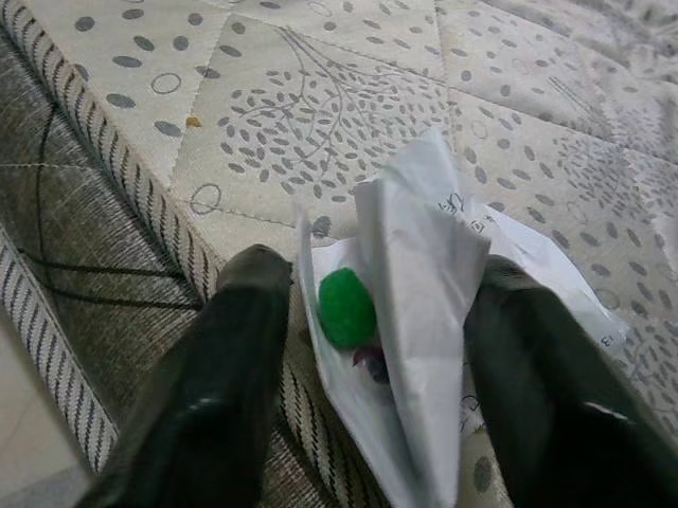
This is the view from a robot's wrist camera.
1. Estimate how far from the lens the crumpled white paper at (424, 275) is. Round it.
about 9 cm
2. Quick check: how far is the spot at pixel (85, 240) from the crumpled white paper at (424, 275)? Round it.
about 9 cm
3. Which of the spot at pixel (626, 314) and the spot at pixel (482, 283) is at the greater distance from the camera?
the spot at pixel (626, 314)
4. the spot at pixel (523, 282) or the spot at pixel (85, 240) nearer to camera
the spot at pixel (523, 282)
